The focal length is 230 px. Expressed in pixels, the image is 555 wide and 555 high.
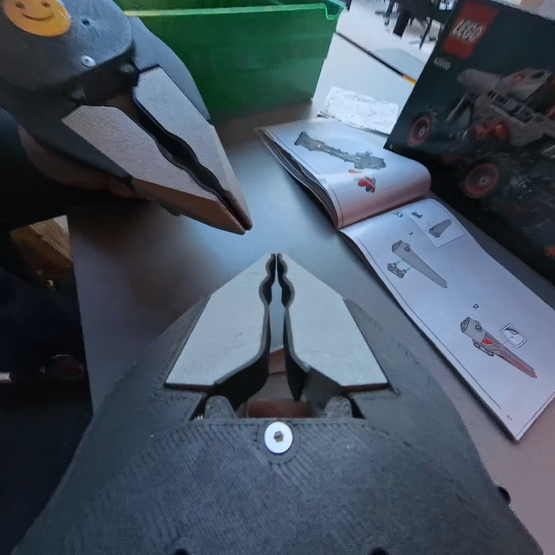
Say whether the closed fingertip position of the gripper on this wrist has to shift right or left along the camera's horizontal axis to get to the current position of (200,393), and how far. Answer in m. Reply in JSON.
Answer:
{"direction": "left", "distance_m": 0.020}

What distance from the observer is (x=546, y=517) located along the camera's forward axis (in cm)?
13.3

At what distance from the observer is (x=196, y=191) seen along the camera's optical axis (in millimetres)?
129

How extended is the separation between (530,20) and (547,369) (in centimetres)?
26.0

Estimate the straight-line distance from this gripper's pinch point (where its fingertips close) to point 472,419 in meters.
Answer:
0.17

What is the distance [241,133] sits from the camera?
0.30 meters

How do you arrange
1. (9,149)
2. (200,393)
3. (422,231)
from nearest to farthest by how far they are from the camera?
(200,393)
(9,149)
(422,231)

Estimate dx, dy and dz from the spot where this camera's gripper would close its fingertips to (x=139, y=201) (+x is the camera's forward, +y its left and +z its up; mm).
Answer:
(72, 133, 59)

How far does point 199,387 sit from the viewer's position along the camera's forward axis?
6.4 cm

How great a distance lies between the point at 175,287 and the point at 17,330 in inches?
4.96

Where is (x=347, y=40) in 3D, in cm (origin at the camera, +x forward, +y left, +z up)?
(54.2, -16.4, 55.1)

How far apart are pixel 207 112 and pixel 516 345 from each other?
0.28 m

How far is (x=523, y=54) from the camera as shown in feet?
0.59

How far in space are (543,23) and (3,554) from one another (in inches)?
19.55

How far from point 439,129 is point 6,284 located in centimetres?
43.0

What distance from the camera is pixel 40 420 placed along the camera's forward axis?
165 mm

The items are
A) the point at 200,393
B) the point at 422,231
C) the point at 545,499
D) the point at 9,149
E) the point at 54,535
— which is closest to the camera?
the point at 54,535

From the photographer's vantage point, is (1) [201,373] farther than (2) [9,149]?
No

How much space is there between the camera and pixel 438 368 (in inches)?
6.76

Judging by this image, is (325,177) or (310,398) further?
(325,177)

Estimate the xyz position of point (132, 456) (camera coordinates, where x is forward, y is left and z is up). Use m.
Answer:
(0.047, 0.029, -0.036)

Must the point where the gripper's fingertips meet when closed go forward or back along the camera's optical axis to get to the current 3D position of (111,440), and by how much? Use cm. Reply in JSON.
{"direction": "back", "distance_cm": 10.0}

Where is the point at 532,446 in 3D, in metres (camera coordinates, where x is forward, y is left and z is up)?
(0.151, -0.166, -0.110)

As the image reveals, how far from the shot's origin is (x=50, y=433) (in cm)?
16.5

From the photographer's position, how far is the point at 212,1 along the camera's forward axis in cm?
35.9

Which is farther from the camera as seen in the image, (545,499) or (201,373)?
(545,499)
